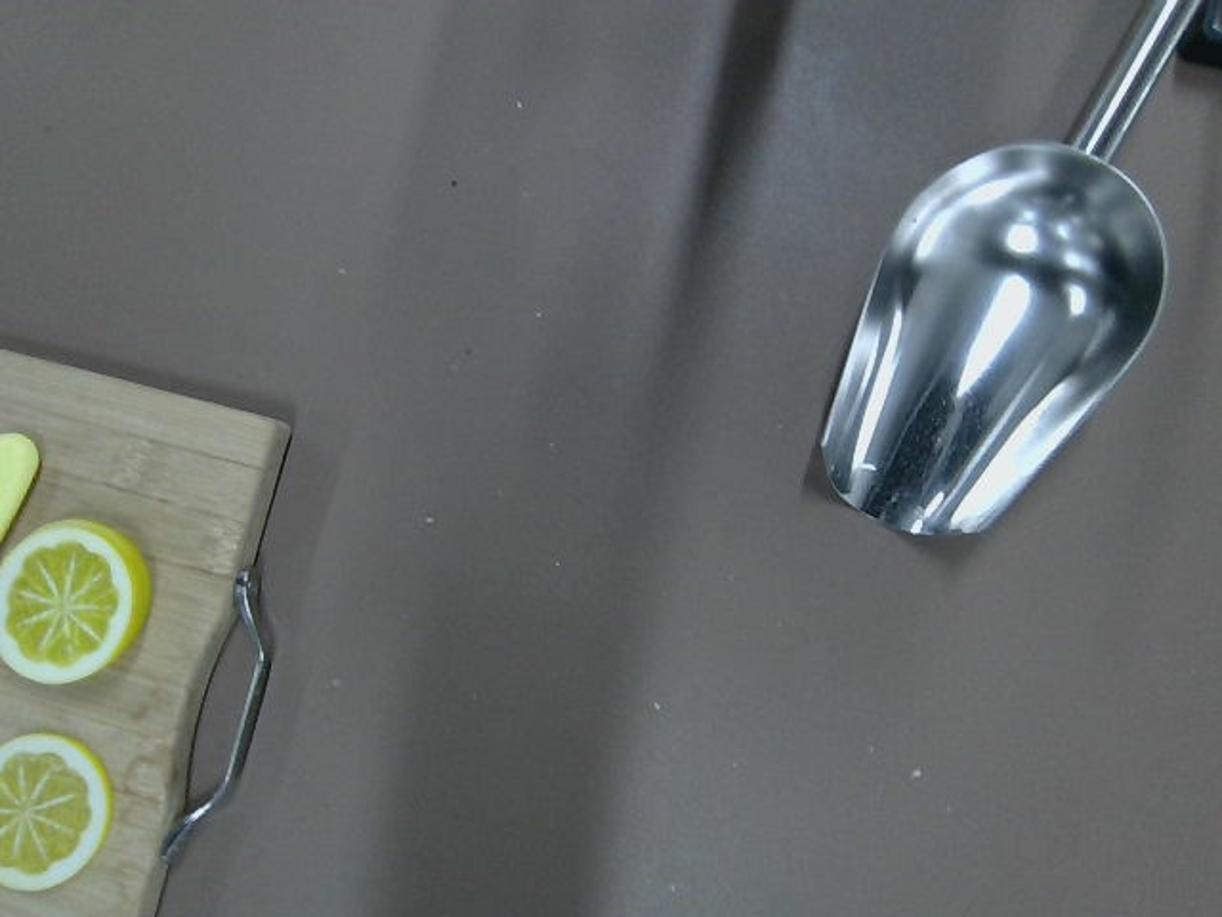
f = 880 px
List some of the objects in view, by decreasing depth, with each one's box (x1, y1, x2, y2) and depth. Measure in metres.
1. black plastic part: [1178, 0, 1222, 67]; 0.361 m
2. wooden cutting board: [0, 350, 288, 917]; 0.353 m
3. yellow lemon slice: [0, 432, 40, 539]; 0.352 m
4. yellow lemon slice: [0, 734, 113, 892]; 0.337 m
5. yellow lemon slice: [0, 520, 151, 684]; 0.336 m
6. metal scoop: [821, 0, 1201, 535]; 0.336 m

